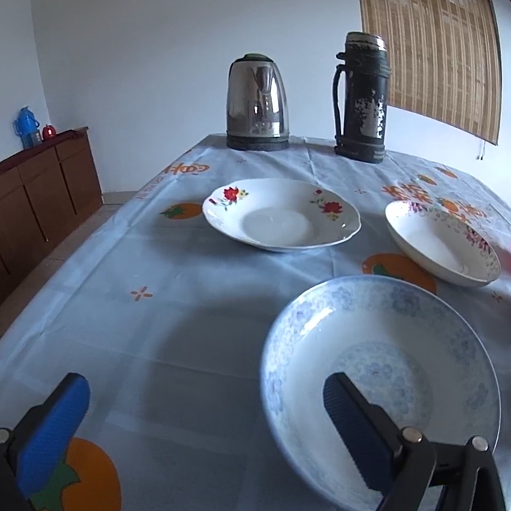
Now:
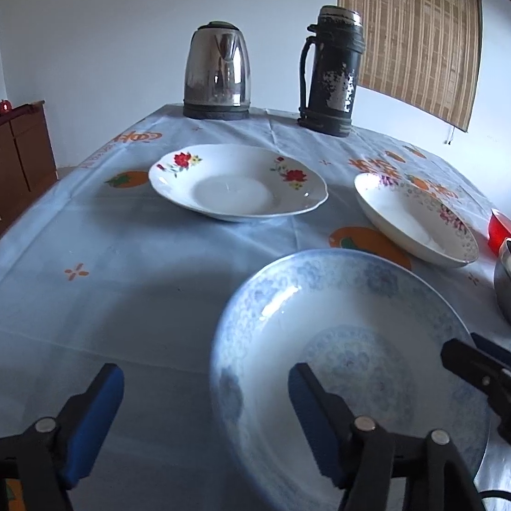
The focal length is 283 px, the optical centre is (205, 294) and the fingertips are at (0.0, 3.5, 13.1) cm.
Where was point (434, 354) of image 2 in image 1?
[451, 367]
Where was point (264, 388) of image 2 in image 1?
[302, 390]
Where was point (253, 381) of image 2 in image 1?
[294, 384]
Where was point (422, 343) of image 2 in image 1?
[440, 356]
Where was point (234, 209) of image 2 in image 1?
[278, 241]
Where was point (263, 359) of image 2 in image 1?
[302, 367]
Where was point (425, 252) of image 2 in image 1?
[450, 275]
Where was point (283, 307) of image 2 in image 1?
[320, 325]
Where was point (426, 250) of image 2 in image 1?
[450, 272]
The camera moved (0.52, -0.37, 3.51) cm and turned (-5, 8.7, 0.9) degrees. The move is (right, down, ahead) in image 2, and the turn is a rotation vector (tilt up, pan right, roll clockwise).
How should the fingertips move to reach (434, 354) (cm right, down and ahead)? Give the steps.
Same point in image 1: (451, 367)
Lens distortion: too large to triangulate
Estimated depth ≈ 14.2 cm
Right of the camera ≈ 15.6 cm
Down from the camera ≈ 4.0 cm
From the fingertips = (right, down, depth) - fingertips = (15.6, 4.0, 14.2) - (0.0, 3.5, 13.1) = (15.6, 0.5, 1.1) cm
Would the fingertips close on that exact spot? no
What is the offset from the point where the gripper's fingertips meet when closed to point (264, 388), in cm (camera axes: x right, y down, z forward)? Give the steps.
Same point in image 1: (302, 390)
Lens distortion: too large to triangulate
Estimated depth ≈ 13.8 cm
Right of the camera ≈ 3.1 cm
Down from the camera ≈ 4.8 cm
From the fingertips = (right, down, depth) - fingertips = (3.1, 4.8, 13.8) - (0.0, 3.5, 13.1) = (3.1, 1.3, 0.7) cm
Would the fingertips close on that exact spot? maybe
